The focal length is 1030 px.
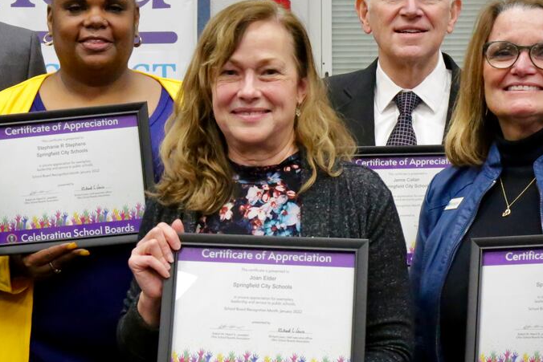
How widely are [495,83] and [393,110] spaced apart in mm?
715

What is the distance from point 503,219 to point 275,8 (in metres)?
0.68

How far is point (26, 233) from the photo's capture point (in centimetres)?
244

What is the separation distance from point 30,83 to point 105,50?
0.95ft

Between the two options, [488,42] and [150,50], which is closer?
[488,42]

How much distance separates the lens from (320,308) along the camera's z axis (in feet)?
6.40

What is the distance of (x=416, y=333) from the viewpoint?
96.6 inches

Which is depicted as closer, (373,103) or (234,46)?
(234,46)

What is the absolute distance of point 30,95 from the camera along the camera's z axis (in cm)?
275

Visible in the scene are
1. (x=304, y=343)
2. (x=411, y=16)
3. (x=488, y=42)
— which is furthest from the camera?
(x=411, y=16)

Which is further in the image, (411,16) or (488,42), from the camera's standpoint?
(411,16)

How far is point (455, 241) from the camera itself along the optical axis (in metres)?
2.35

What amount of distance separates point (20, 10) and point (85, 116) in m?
2.59

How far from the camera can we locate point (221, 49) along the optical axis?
2091 mm

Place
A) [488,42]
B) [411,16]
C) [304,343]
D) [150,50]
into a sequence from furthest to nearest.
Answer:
[150,50] > [411,16] > [488,42] > [304,343]

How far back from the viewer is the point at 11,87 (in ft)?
9.94

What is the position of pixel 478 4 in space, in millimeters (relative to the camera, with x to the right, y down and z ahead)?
(1116, -967, 5805)

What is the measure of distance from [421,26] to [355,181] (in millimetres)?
1052

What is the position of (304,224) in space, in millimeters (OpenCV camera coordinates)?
(61, 84, 2044)

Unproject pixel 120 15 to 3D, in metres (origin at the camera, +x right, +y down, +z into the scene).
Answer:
(-0.40, -0.44, 2.69)

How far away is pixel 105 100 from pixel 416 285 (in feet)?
3.07

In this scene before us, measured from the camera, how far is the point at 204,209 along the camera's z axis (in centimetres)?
207

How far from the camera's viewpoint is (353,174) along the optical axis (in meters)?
2.11
